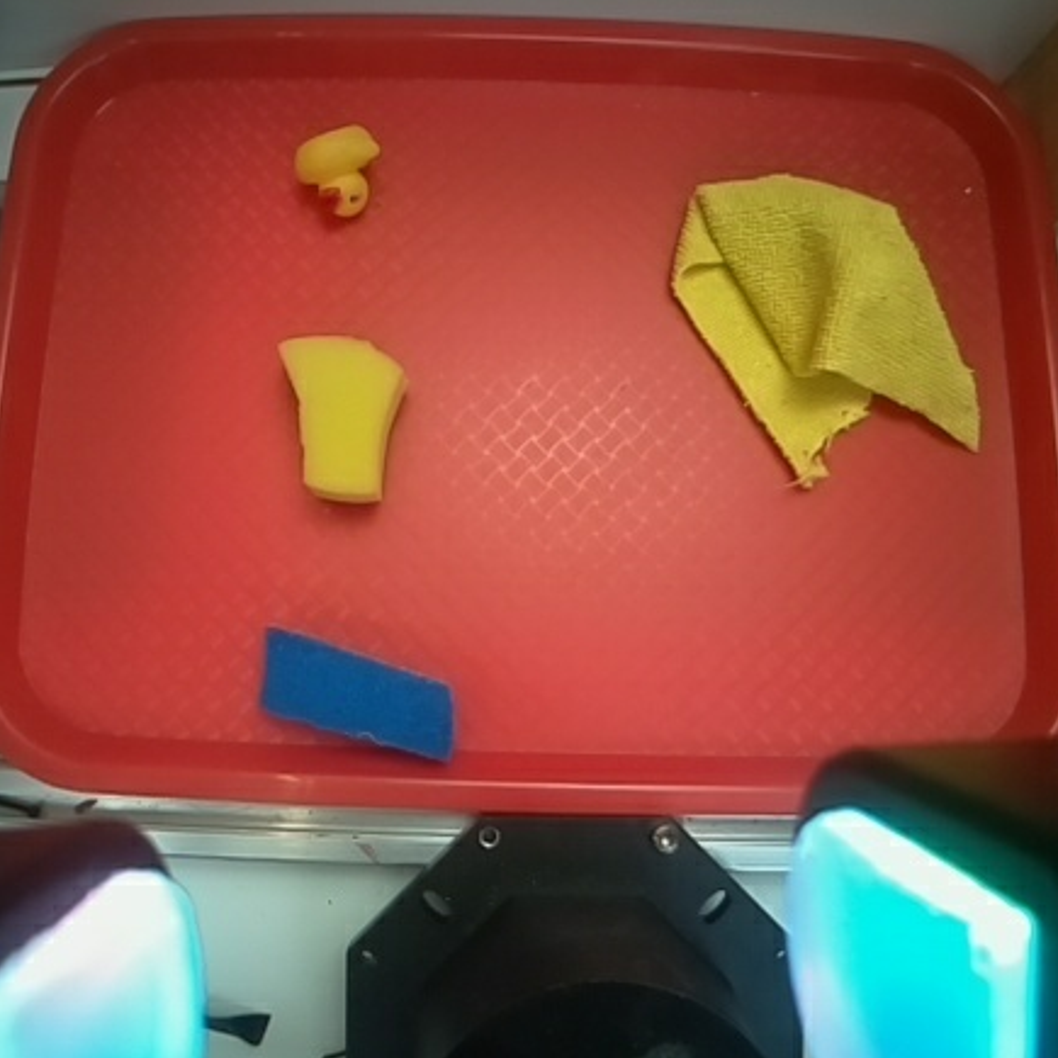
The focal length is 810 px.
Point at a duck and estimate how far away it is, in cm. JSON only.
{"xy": [336, 166], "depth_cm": 30.0}
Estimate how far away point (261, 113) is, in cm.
32.2
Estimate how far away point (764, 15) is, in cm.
31.9
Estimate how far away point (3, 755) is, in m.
0.28
